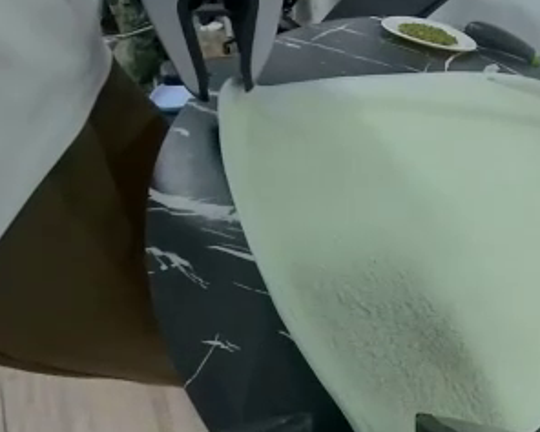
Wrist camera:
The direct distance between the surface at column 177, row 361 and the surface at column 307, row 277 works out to 0.08 metres.
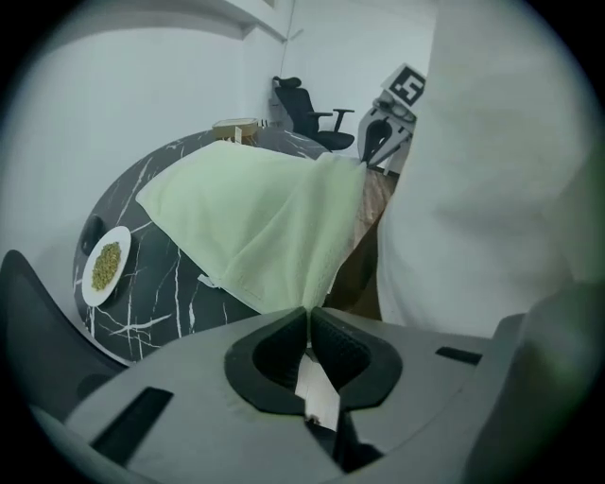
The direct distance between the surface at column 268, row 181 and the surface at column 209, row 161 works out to 0.20 metres.
